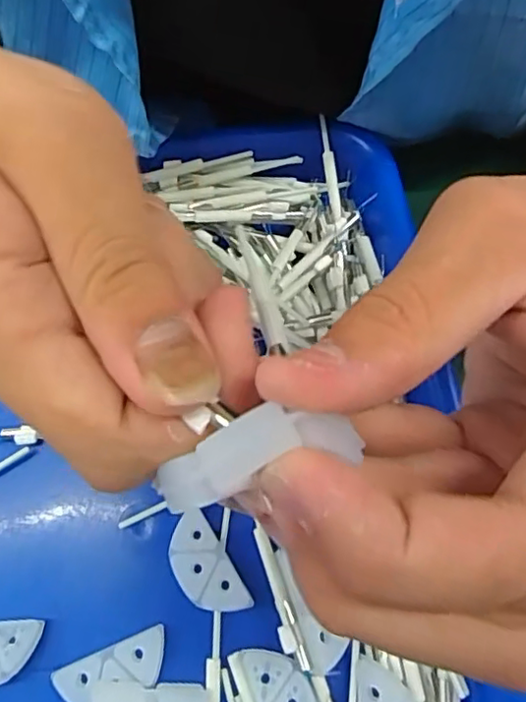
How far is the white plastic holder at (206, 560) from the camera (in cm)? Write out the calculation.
Endpoints: (182, 514), (235, 612)
Real size ≈ 4.0 cm
Apparent size = √((235 - 182)² + (612 - 514)²) = 111 px
Focal length ≈ 590 px
Depth = focal length × real size / apparent size = 590 × 4.0 / 111 = 21.3 cm
